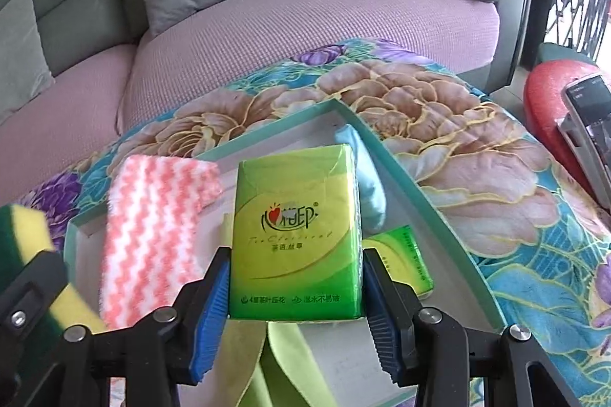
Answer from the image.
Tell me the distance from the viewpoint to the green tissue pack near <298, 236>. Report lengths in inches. 4.1 in
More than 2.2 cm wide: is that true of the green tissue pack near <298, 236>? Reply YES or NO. YES
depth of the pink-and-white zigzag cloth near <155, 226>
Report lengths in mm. 221 mm
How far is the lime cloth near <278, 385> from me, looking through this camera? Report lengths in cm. 15.4 cm
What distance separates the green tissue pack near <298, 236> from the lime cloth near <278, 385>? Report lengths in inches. 4.5 in
